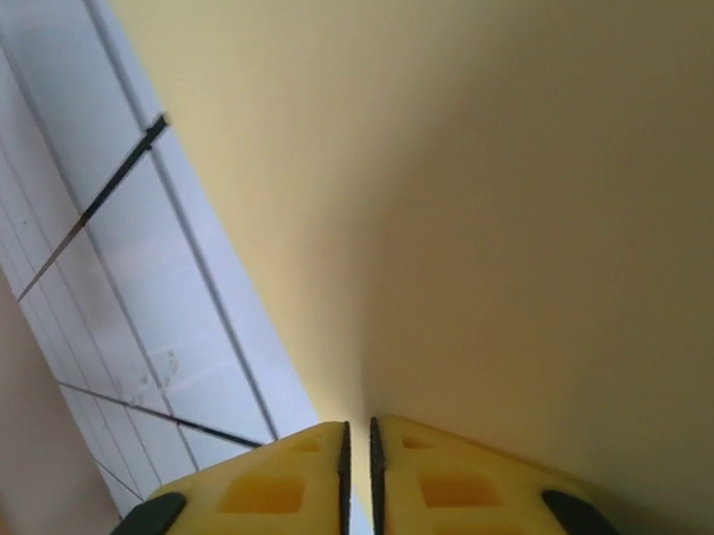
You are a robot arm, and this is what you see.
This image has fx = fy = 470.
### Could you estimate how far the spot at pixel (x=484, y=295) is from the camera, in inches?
3 inches or so.

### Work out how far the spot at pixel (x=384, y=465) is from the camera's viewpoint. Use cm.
Looks like 7 centimeters.

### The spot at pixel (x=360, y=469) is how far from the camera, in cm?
Depth: 11 centimeters.

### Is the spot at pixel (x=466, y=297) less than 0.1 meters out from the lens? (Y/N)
Y

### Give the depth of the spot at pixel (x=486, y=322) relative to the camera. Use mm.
Estimated at 70 millimeters.

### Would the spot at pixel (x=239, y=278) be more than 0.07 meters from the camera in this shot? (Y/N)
Y

